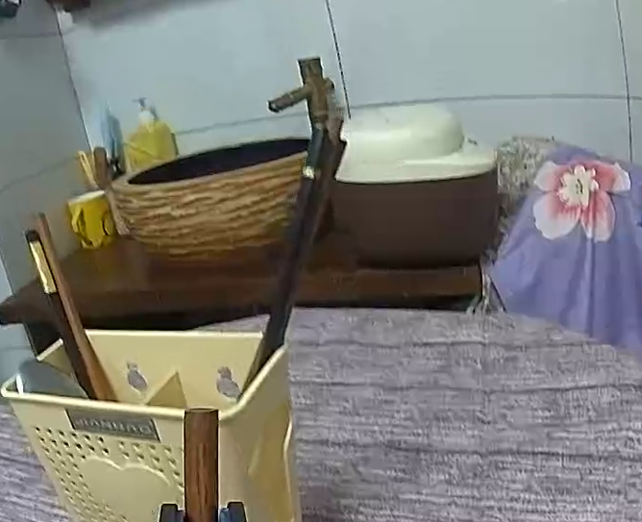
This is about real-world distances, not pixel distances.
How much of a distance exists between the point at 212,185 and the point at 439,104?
55.7cm

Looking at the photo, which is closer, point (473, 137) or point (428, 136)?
point (428, 136)

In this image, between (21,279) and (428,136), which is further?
(21,279)

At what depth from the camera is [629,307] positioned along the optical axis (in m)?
0.684

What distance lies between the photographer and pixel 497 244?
79.4 centimetres

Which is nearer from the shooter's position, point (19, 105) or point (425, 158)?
point (425, 158)

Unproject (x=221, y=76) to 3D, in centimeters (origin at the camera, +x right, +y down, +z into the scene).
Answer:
(-19.1, -39.0, 118.6)

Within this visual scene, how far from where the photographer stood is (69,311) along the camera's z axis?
31.9 cm

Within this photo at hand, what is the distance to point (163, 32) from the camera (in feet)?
3.822

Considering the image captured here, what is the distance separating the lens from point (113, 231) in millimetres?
1178

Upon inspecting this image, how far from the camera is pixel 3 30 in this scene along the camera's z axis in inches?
38.82

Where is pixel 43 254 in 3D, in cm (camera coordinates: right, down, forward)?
(-16.0, -0.8, 31.9)

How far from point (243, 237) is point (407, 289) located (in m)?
0.251

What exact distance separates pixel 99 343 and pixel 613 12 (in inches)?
45.68

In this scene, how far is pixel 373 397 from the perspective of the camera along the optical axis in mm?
493

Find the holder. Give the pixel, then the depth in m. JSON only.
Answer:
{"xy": [146, 483], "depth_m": 0.257}

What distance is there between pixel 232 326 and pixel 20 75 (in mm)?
763

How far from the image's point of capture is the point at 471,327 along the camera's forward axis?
568 millimetres
